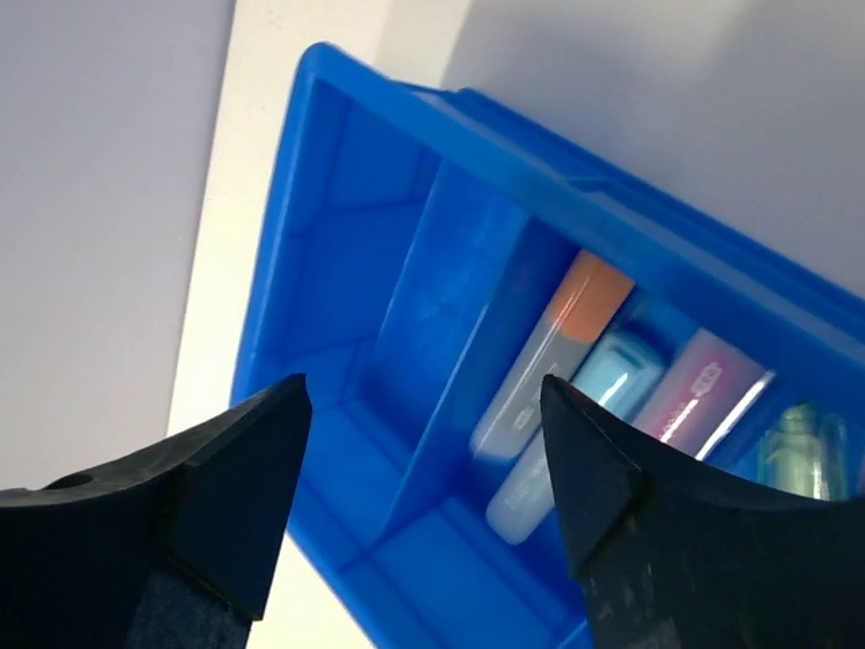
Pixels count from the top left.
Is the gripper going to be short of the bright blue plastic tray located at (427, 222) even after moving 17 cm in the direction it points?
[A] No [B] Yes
[A]
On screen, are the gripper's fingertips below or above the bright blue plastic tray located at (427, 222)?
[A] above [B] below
[B]
